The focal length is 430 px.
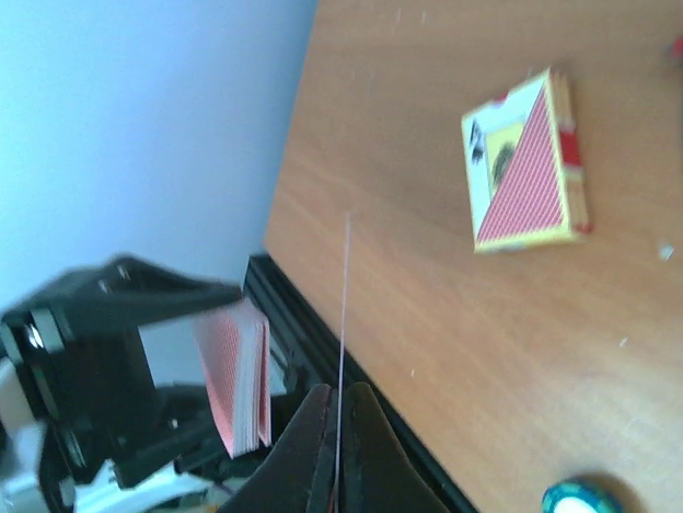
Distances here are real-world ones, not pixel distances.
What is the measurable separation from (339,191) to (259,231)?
0.244 metres

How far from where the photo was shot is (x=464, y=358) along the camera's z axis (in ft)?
1.002

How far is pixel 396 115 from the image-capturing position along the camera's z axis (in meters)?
0.380

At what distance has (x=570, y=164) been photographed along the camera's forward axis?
0.232 m

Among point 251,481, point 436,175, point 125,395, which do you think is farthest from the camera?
point 436,175

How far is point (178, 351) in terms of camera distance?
2.290 feet

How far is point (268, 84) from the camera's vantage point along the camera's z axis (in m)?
0.572

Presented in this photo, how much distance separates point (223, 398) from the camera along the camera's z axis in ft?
0.674

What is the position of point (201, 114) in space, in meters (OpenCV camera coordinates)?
(-0.180, -0.183, 0.550)

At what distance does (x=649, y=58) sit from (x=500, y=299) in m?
0.153

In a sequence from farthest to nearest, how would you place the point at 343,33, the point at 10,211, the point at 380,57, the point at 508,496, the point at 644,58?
1. the point at 10,211
2. the point at 343,33
3. the point at 380,57
4. the point at 508,496
5. the point at 644,58

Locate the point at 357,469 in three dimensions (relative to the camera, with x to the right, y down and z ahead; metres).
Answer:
(0.002, 0.031, 0.063)

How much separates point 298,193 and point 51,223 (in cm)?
30.7

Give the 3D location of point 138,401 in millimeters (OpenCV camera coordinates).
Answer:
(-120, 86, 252)

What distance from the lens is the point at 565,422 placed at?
24.2cm

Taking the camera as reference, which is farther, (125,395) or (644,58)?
(125,395)

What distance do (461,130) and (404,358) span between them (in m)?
0.187

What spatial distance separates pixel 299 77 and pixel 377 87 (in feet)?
0.723

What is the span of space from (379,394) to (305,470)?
1.120 ft

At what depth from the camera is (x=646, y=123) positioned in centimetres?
21.3

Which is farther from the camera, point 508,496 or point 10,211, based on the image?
point 10,211

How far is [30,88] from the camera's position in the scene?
45.9cm

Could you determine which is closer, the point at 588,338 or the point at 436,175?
the point at 588,338
